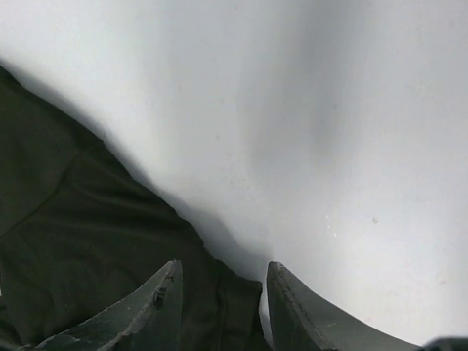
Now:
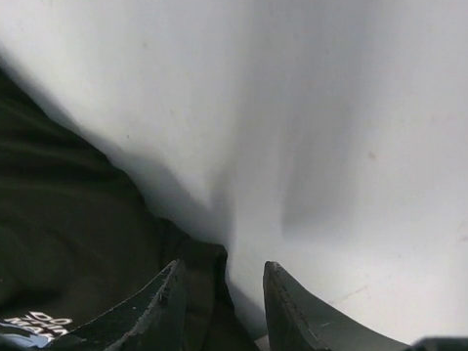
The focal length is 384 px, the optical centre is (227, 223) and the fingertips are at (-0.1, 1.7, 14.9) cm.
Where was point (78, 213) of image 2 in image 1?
[150, 253]
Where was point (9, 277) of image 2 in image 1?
[72, 303]
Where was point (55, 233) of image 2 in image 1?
[124, 267]
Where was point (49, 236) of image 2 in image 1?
[117, 270]
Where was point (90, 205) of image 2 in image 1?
[161, 248]
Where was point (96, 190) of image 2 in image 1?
[168, 236]
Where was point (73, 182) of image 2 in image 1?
[151, 230]
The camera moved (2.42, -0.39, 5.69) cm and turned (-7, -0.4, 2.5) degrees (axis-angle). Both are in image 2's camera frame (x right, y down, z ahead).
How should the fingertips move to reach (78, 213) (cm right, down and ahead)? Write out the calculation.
Match in image 1: (150, 253)
Lens distortion: small
Without the rotation = (150, 253) rotated by (7, 0.4, -2.5) degrees = (153, 209)
Disparity in x = 153 - 78 = 75 px
Pixels from centre = 153 - 227 = -74 px
Depth = (focal length * move right - pixels from centre * move ahead) / disparity = (384 * 2.42 - (-74) * 5.69) / 75 = (929.28 - (-421.06)) / 75 = 1350.34 / 75 = 18.0 cm
Right of the camera = (x - centre x) * depth / focal length = (78 - 227) * 18.0 / 384 = -7.0 cm
Down from the camera = (y - centre y) * depth / focal length = (213 - 223) * 18.0 / 384 = -0.5 cm
Offset = (right, down, depth) - fingertips = (-7.0, -0.5, 18.0) - (-0.1, 1.7, 14.9) = (-6.9, -2.2, 3.1) cm
Would the fingertips close on that exact spot? no
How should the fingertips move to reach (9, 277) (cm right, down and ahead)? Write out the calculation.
Match in image 1: (72, 303)
Lens distortion: small
Without the rotation = (72, 303) rotated by (7, 0.4, -2.5) degrees = (81, 261)
Disparity in x = 81 - 9 = 72 px
Pixels from centre = 81 - 227 = -146 px
Depth = (focal length * move right - pixels from centre * move ahead) / disparity = (384 * 2.42 - (-146) * 5.69) / 72 = (929.28 - (-830.74)) / 72 = 1760.02 / 72 = 24.4 cm
Right of the camera ~ -14.0 cm
Down from the camera ~ 3.5 cm
Offset = (right, down, depth) - fingertips = (-14.0, 3.5, 24.4) - (-0.1, 1.7, 14.9) = (-13.9, 1.8, 9.5) cm
Would the fingertips close on that exact spot? no
